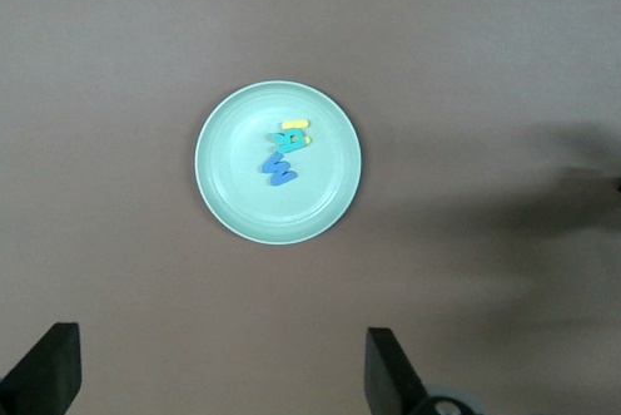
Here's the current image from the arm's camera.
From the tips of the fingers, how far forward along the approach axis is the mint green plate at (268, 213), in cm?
44.8

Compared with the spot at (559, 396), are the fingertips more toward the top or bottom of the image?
Top

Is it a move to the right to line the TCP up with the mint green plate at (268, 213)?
Yes

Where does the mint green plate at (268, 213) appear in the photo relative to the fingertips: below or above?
Above

